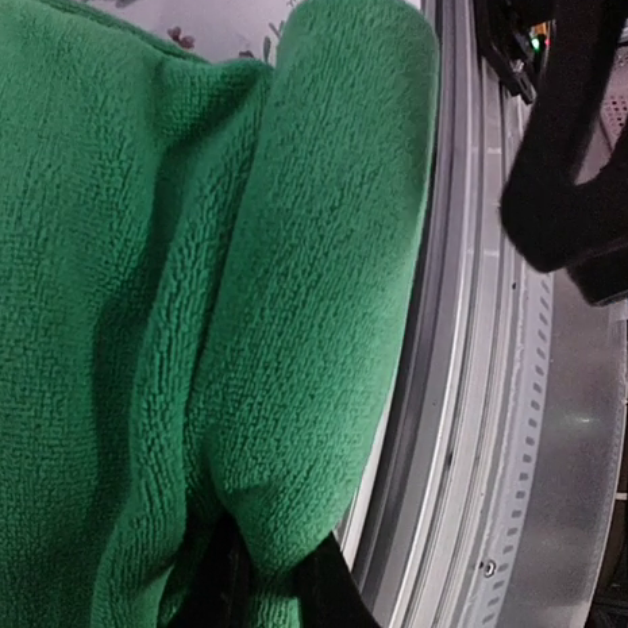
[request] How far are the pincers' tips from the cloth at pixel (130, 255)?
[reply] ~6.6cm
